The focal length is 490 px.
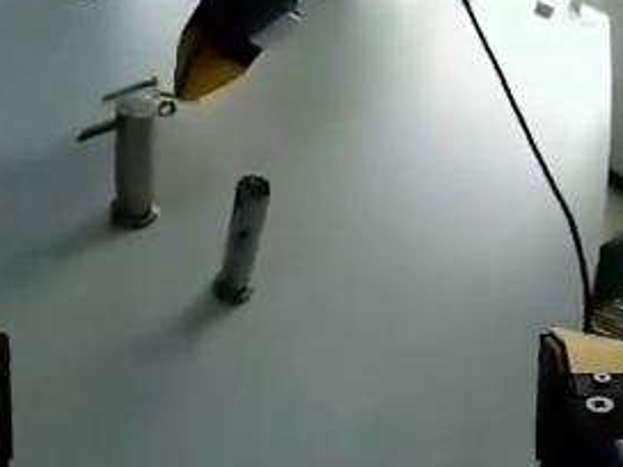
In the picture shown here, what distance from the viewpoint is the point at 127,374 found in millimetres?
180

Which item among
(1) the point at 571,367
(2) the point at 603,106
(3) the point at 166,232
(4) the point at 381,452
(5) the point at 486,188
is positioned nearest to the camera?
(1) the point at 571,367

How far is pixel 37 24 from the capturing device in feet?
1.230

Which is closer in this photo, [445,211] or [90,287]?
[90,287]

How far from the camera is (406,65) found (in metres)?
0.492

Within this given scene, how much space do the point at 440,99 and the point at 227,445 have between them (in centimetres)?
37.7

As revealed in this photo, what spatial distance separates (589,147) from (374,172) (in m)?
0.293

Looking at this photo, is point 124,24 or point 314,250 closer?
point 314,250

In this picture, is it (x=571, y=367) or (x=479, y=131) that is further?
(x=479, y=131)

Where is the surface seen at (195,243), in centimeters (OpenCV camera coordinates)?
(-5.8, 0.6, 24.1)

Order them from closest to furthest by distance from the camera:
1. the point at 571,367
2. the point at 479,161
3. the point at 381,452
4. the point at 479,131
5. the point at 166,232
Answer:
the point at 571,367 < the point at 381,452 < the point at 166,232 < the point at 479,161 < the point at 479,131

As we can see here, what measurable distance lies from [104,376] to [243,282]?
7.4 centimetres

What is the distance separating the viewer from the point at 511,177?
368 mm

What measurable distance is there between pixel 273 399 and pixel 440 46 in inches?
20.78

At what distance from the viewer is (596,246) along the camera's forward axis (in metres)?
0.325

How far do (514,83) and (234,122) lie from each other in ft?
1.270

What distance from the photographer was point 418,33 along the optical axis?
0.597m

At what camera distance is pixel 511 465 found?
18.7cm

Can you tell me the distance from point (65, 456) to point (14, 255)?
0.338ft

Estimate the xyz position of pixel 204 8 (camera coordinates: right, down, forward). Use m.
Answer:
(-0.068, -0.145, 0.284)

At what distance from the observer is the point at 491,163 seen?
1.228ft

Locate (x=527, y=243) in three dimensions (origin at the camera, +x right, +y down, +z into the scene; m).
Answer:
(0.146, 0.012, 0.307)

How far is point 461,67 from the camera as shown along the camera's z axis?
0.534 m
